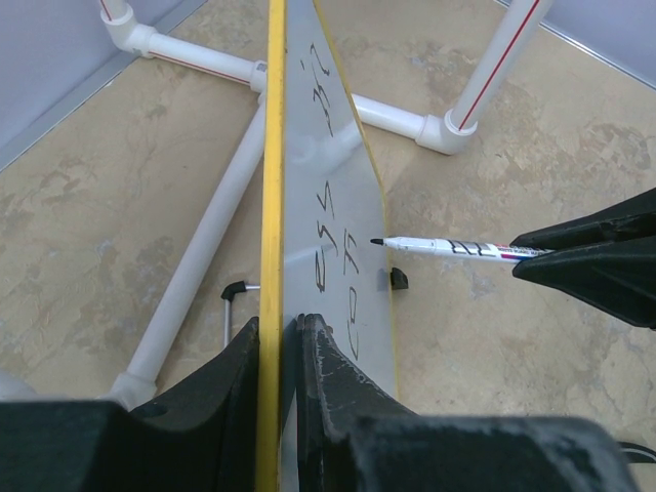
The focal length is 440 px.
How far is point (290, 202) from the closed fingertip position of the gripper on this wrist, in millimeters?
40

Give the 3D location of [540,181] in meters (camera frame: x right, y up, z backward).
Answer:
(0.230, 0.069, -0.484)

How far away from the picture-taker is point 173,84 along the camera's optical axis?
1.603 feet

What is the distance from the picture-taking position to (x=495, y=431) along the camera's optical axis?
3.3 centimetres

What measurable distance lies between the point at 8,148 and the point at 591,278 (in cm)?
53.6

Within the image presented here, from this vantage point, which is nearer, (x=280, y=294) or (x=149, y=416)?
(x=149, y=416)

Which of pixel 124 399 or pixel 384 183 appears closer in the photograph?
pixel 124 399

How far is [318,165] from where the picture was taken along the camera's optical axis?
19.7cm

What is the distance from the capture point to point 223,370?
0.303 ft

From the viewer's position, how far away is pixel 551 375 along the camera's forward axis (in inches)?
16.16

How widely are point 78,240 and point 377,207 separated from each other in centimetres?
28.7

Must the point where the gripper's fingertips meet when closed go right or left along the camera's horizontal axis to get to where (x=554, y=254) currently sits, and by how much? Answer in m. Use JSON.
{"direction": "right", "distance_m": 0.133}

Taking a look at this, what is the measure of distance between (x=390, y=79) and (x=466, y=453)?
0.532 metres

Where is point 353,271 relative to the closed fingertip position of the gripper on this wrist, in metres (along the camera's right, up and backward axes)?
(0.027, 0.012, -0.099)

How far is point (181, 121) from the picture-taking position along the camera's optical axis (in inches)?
18.57

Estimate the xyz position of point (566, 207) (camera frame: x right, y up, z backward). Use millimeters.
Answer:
(253, 41, -476)

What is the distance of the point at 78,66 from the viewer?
48.3cm

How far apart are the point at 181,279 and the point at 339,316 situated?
234 mm

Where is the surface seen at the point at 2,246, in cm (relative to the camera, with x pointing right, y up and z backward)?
(-31.2, 0.0, -40.6)

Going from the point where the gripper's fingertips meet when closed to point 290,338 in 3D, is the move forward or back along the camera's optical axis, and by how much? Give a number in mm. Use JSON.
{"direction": "back", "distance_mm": 18}

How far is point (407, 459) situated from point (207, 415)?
0.043 meters

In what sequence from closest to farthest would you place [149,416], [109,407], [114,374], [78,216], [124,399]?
1. [109,407]
2. [149,416]
3. [124,399]
4. [114,374]
5. [78,216]

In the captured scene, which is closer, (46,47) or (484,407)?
(484,407)

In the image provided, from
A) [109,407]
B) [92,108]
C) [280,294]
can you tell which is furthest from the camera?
[92,108]

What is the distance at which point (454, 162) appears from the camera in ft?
1.585

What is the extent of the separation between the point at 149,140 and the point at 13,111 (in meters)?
0.145

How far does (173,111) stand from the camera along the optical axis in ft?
1.562
